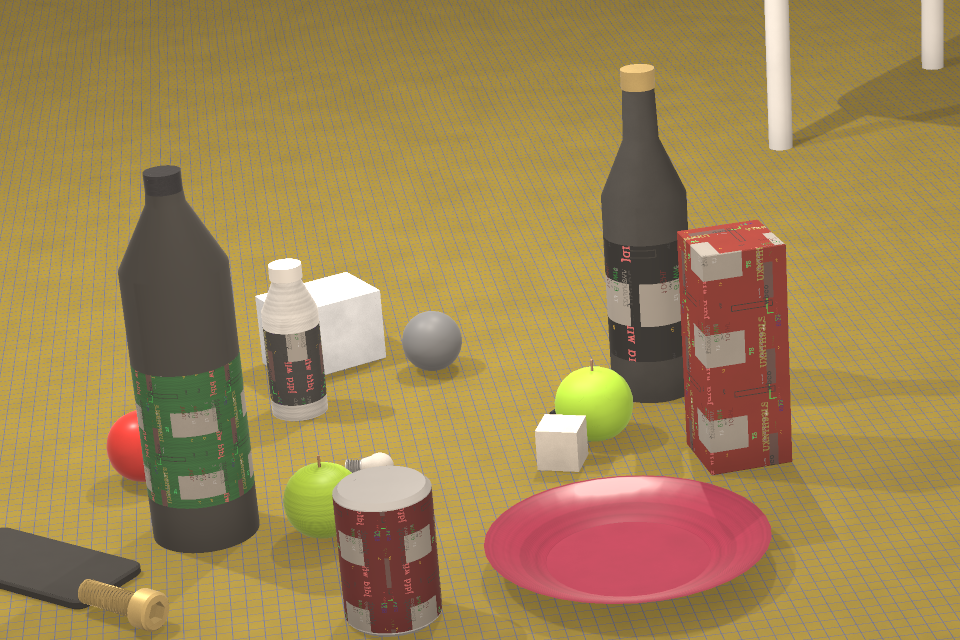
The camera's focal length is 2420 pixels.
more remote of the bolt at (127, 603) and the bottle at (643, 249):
the bottle
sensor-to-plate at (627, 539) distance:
6.3 feet
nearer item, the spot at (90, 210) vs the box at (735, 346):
the box at (735, 346)
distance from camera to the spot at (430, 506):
5.9 feet
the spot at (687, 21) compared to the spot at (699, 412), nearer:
the spot at (699, 412)
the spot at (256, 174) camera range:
9.6 feet
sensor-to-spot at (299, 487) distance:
6.4 feet
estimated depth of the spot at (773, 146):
9.4 feet
